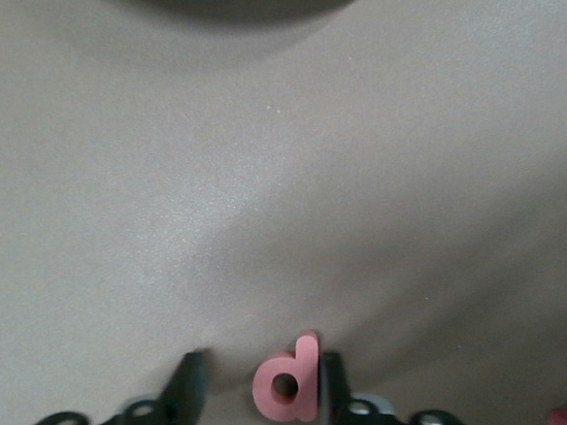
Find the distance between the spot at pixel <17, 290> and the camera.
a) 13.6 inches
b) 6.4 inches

b)

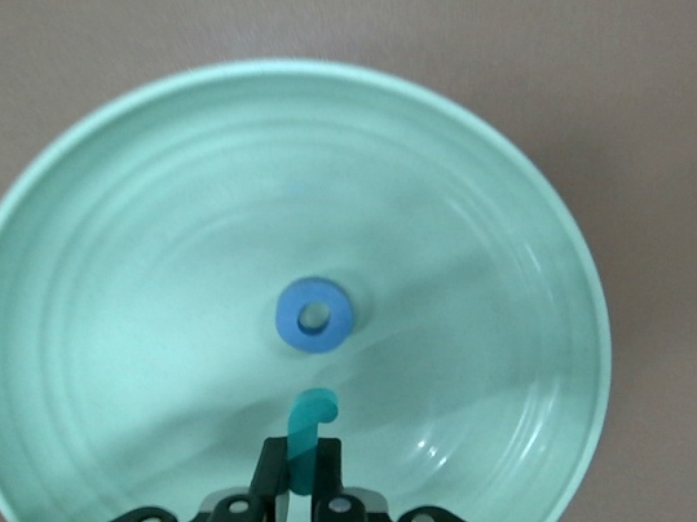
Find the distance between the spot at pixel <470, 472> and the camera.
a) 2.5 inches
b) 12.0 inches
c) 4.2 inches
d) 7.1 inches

d)

